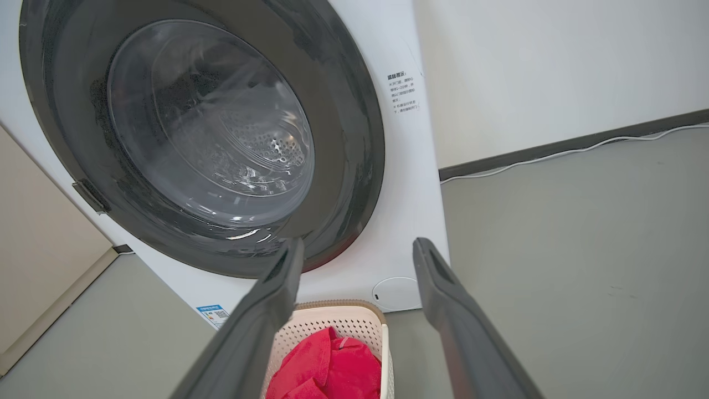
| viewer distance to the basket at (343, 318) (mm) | 573 |
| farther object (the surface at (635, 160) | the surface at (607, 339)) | surface at (635, 160) |
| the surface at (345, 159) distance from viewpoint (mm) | 386 |
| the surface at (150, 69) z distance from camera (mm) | 371 |
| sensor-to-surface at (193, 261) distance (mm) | 536 |
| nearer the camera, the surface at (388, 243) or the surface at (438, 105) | surface at (388, 243) |
